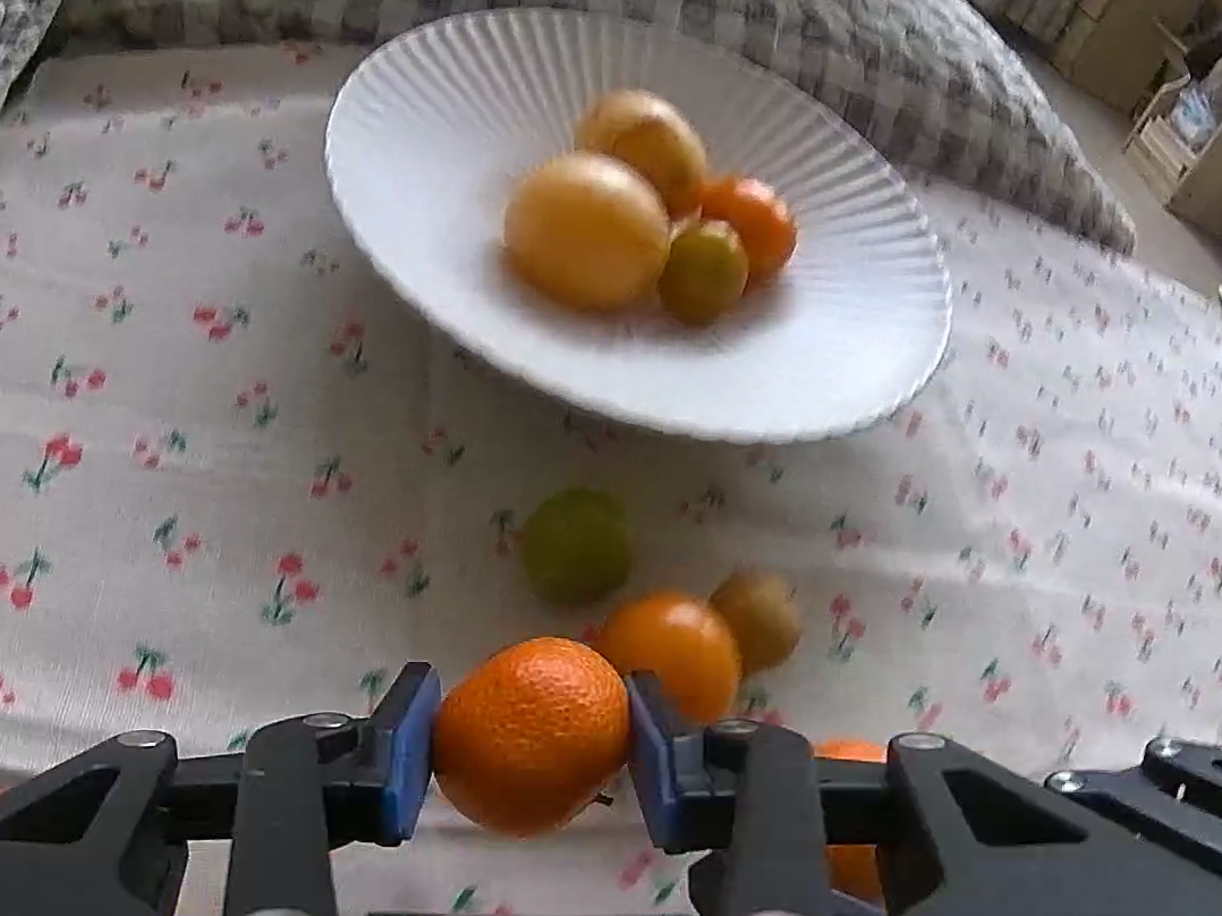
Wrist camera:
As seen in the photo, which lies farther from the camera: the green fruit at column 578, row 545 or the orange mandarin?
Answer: That's the green fruit.
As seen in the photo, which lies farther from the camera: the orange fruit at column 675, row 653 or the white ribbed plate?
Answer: That's the white ribbed plate.
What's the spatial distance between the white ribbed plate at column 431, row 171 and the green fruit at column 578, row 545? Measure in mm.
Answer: Straight line: 133 mm.
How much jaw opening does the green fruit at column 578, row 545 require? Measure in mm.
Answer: About 27 mm.
